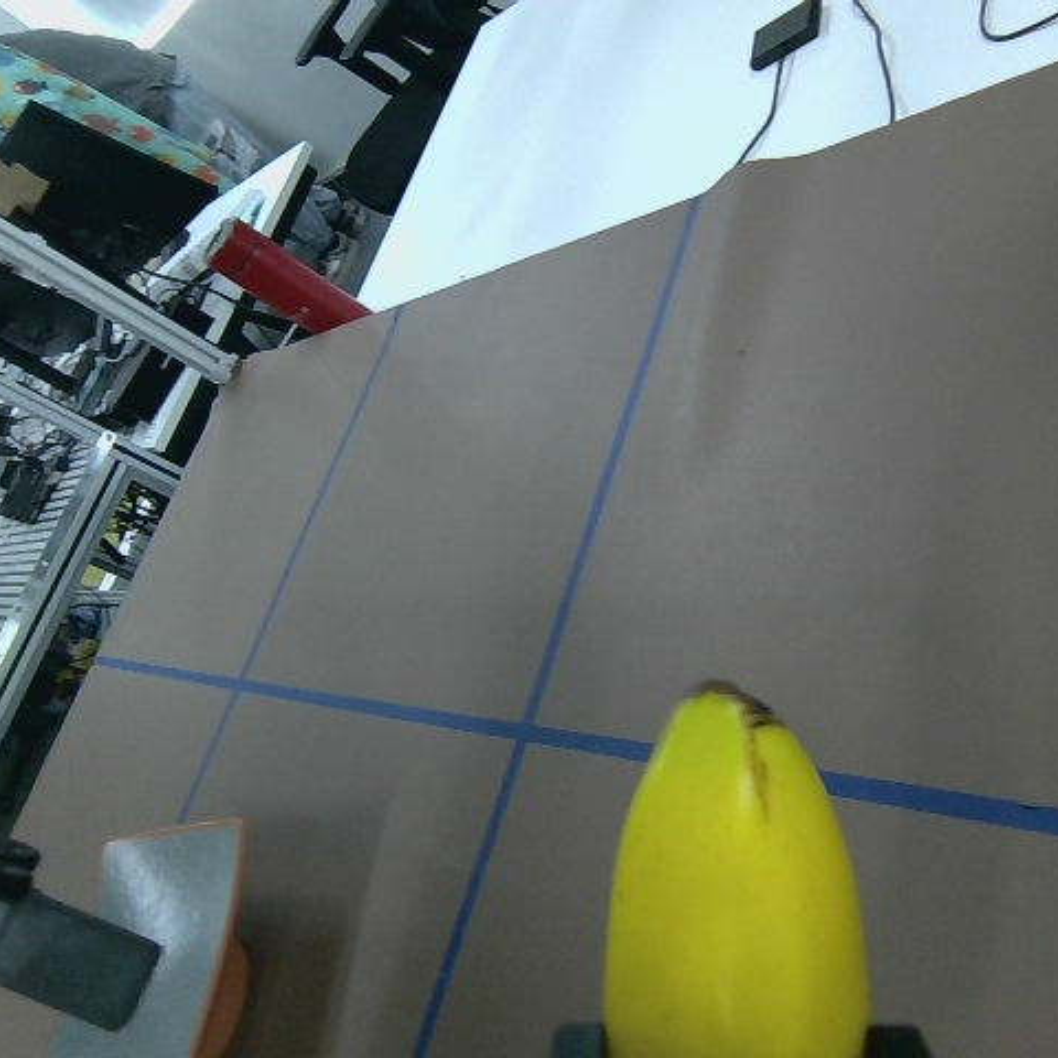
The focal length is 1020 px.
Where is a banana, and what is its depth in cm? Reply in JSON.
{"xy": [732, 959], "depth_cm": 13.7}
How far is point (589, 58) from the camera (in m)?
1.255
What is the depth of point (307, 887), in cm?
67.9
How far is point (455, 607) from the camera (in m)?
0.710
